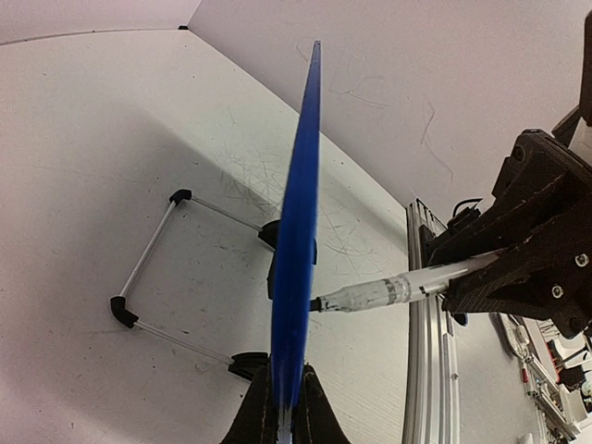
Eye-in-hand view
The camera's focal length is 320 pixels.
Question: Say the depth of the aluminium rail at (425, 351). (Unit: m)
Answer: Maybe 0.382 m.

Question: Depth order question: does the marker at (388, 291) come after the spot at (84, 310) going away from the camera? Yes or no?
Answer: No.

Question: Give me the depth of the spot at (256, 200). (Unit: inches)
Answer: Depth: 15.5 in.

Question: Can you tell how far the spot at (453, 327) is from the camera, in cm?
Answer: Maybe 47.1 cm.

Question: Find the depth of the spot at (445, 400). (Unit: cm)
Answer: I'd say 33.6 cm.

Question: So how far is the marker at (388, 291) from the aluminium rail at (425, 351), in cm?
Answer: Close to 37.0 cm.

